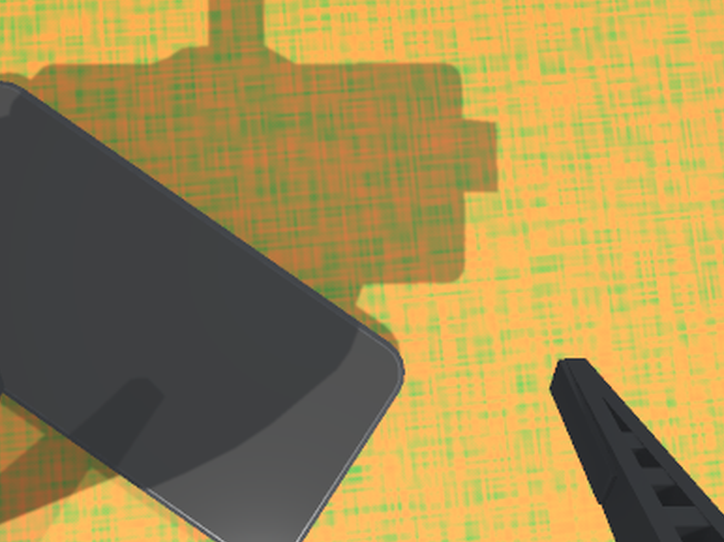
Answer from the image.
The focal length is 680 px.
- excess range of the surface at (642, 210) relative to the phone at (130, 323): 32 millimetres.
- the surface at (554, 522)/the surface at (92, 184) closer to camera: The surface at (92, 184).
- the surface at (256, 387) camera range: 185 millimetres.
- estimated depth of the surface at (68, 51): 184 millimetres.
- Distance (the phone at (130, 323), the surface at (117, 197)): 34 millimetres.
- the surface at (85, 539) distance from viewpoint: 186 millimetres.
